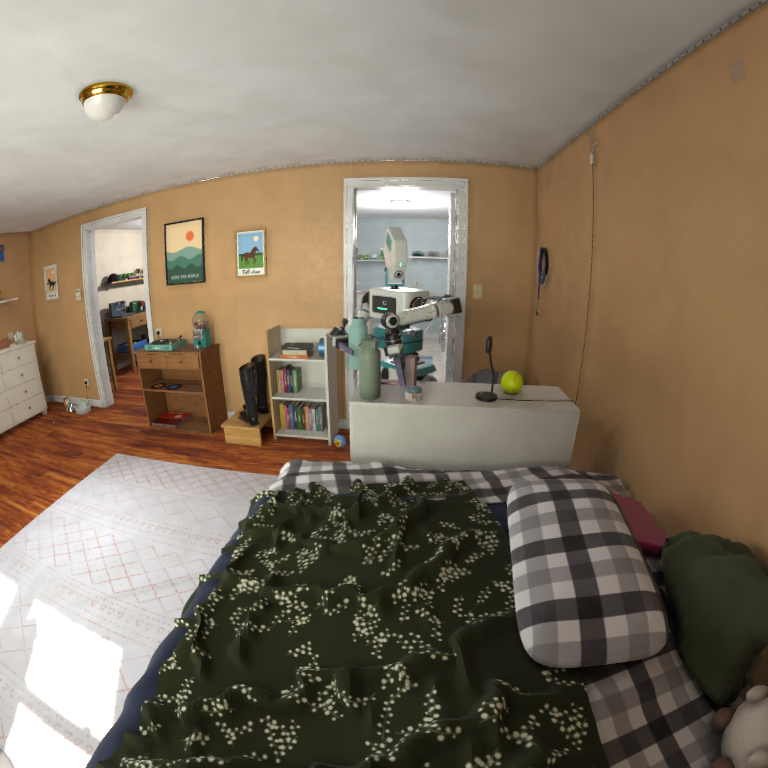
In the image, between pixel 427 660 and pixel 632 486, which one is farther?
pixel 632 486

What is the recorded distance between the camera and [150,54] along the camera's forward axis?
2.660 feet

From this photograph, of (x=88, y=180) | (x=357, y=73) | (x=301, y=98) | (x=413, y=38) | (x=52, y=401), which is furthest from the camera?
(x=52, y=401)

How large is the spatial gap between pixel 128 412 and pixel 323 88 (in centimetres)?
376.6

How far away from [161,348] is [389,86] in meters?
2.799

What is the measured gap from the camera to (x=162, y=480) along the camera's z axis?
2417 mm

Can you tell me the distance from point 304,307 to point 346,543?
8.089 feet

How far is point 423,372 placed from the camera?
2120 mm

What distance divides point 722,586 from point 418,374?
1750 millimetres

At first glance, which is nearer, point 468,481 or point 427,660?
point 427,660

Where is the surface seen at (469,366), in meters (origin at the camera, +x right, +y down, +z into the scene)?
(0.703, -0.144, 3.101)

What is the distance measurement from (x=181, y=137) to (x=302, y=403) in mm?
2281

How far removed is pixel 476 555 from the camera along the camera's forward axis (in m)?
0.893

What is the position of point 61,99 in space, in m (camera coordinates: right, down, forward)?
(-1.336, -1.179, 0.862)

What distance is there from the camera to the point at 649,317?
1.212 m

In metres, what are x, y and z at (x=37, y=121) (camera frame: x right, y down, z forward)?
(-1.590, -1.205, 0.936)

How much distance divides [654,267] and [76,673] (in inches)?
111.67

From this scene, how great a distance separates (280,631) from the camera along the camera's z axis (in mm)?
709

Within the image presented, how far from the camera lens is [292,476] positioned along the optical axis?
1.367m

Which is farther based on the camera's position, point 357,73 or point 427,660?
point 357,73

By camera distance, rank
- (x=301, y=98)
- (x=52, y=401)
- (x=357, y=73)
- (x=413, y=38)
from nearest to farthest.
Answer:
1. (x=413, y=38)
2. (x=357, y=73)
3. (x=301, y=98)
4. (x=52, y=401)

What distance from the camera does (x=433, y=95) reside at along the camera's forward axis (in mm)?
1443

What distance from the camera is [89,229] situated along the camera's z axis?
120.26 inches
